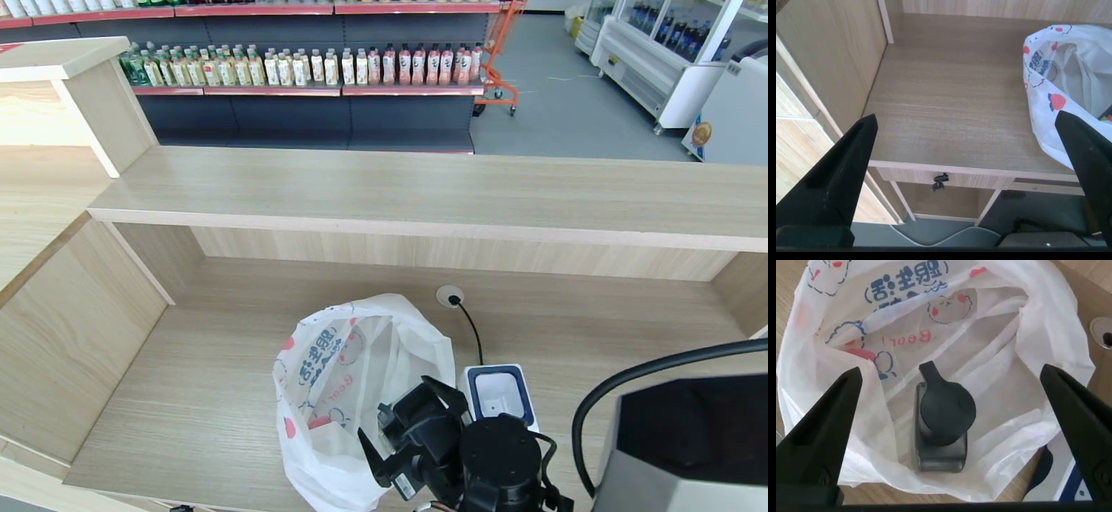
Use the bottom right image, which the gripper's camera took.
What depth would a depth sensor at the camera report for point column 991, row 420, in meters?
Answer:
about 0.246 m
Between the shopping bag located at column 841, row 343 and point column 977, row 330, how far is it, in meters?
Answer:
about 0.170 m
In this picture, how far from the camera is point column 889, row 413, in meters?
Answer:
about 0.250 m
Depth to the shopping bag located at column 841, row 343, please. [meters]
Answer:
about 0.252 m
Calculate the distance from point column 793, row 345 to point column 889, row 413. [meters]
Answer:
about 0.115 m
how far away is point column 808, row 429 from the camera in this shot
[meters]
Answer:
about 0.079 m
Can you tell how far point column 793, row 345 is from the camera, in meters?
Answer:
about 0.172 m
